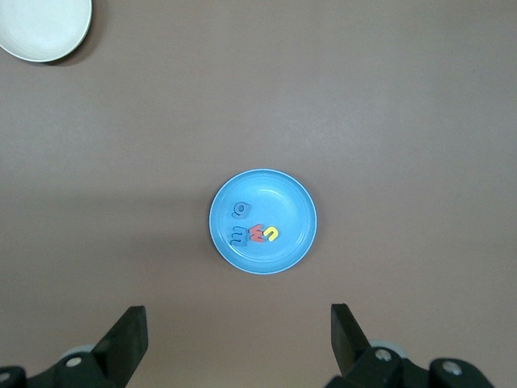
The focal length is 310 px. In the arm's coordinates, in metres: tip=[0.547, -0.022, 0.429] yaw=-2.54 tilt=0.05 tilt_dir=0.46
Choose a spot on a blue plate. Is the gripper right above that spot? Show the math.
Blue plate: at (262, 212)
Where the gripper would land: (262, 202)
Error right in the image ≈ 0.000 m
Error up in the image ≈ -0.018 m
Image right, in the arm's axes = (cos(yaw), sin(yaw)) = (cos(-2.54), sin(-2.54)) = (-0.824, -0.566)
Image up, in the arm's axes = (-sin(yaw), cos(yaw)) = (0.566, -0.824)
Move = error right × image right + error up × image up = 0.000 × (-0.824, -0.566) + (-0.018) × (0.566, -0.824) = (-0.010, 0.015) m
Target = tip + move = (0.547, -0.022) + (-0.010, 0.015) = (0.537, -0.007) m
Length of the move = √((-0.010)² + 0.015²) = 0.018 m
Lined up (within 0.02 m)? 0.018 < 0.02, so yes
